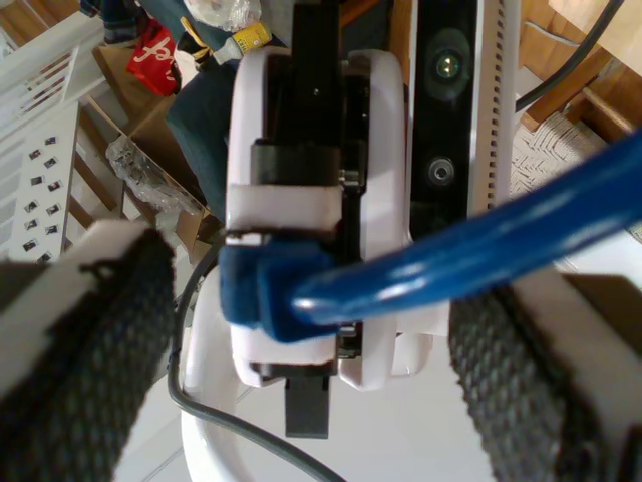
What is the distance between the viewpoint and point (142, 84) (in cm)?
348.0

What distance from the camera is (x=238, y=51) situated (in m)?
1.918

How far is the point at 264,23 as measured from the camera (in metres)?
1.832

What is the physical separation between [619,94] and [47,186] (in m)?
3.220

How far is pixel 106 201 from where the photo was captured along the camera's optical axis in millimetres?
4275

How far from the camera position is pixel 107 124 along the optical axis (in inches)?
147.76

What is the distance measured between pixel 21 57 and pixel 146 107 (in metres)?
0.678

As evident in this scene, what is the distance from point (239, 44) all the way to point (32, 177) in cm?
228.1

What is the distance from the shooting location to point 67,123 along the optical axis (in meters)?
3.711

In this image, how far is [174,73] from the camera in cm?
314.8

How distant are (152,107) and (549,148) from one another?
8.776 ft

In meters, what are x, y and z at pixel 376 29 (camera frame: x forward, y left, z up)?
(1.921, -0.151, 0.654)

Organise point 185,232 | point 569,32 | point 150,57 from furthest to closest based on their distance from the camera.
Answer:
point 185,232 → point 150,57 → point 569,32

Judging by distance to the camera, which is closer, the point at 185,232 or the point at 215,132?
the point at 215,132

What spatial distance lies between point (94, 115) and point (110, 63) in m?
0.446

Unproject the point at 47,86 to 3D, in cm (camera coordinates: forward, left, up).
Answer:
(348.9, 159.0, 86.1)

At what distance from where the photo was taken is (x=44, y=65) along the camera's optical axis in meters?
3.355

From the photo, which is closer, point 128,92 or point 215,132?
point 215,132

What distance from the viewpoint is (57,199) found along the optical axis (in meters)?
3.608

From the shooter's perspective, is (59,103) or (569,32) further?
(59,103)

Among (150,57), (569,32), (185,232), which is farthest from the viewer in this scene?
(185,232)

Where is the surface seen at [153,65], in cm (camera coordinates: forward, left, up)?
(314.5, 89.1, 88.5)

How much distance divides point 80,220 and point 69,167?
40.9 cm
